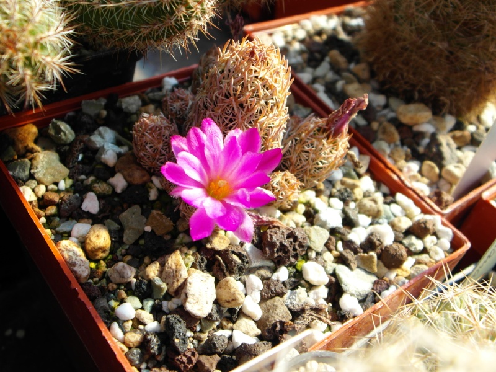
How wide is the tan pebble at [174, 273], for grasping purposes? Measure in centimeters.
0.6 cm
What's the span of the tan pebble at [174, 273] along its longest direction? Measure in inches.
0.4 in
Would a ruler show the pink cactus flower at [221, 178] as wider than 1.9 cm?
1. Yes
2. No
1
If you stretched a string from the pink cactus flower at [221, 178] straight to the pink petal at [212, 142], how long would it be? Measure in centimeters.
0.9 cm
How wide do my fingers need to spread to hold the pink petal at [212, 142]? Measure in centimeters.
0.4 cm
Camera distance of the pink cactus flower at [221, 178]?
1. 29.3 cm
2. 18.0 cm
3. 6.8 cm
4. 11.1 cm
2
